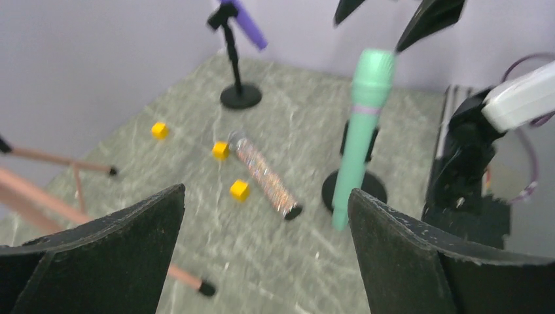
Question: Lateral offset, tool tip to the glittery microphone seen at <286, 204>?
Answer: Something like 0.8 inches to the right.

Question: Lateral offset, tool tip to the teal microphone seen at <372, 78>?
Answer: Something like 4.3 inches to the right.

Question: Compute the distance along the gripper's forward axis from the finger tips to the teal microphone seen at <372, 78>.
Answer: 7.2 inches in the pointing direction.

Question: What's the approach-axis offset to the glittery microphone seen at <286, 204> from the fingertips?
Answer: About 6.2 inches, forward only.

